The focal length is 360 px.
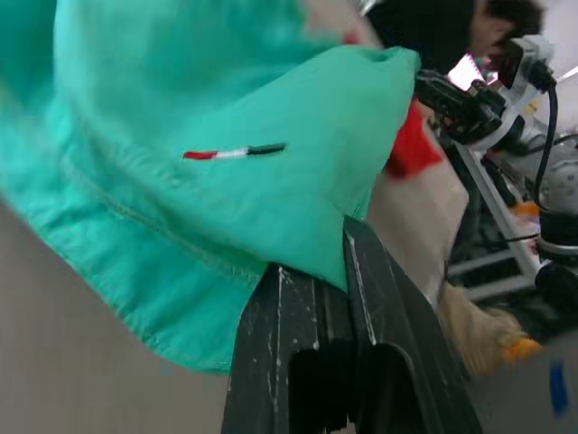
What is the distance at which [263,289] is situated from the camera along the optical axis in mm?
65

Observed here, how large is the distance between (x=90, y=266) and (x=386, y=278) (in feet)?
0.341

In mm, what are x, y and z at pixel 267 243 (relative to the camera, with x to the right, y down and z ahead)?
(-5, 5, 71)

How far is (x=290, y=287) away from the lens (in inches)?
2.49

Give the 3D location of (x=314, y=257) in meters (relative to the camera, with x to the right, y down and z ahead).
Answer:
(0.005, 0.008, 0.068)

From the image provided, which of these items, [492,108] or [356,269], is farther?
[492,108]

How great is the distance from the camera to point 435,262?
407mm

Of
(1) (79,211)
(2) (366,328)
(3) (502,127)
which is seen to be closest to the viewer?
(2) (366,328)

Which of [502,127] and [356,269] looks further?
[502,127]

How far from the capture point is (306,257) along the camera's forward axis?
0.222 ft

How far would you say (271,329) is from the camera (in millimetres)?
59

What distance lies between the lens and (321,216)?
0.074 meters

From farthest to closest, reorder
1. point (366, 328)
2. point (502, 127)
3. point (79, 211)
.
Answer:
1. point (502, 127)
2. point (79, 211)
3. point (366, 328)

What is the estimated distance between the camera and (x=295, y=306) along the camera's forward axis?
0.061 m

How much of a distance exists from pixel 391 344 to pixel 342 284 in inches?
0.54

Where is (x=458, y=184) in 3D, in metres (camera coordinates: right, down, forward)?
(0.300, -0.057, 0.639)

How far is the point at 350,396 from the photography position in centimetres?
6.2

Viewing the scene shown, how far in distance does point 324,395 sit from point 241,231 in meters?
0.035

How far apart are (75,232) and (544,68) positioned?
0.424m

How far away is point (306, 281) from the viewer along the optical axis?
6.4 centimetres

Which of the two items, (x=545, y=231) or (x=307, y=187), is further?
(x=545, y=231)

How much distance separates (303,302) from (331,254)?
0.012 m

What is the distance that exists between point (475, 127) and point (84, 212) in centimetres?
37.3
